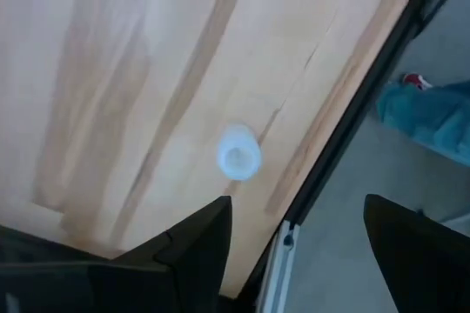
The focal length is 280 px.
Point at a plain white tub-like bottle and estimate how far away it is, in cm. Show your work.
Location: (239, 155)
Endpoints: (218, 152), (260, 152)
Size in pixels = 260 - 218 = 42 px
True size ≈ 3.9 cm
Depth = focal length · true size / size in pixels = 280 · 3.9 / 42 = 26.0 cm
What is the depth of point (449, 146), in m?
0.810
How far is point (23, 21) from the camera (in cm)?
20.8
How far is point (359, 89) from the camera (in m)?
0.262
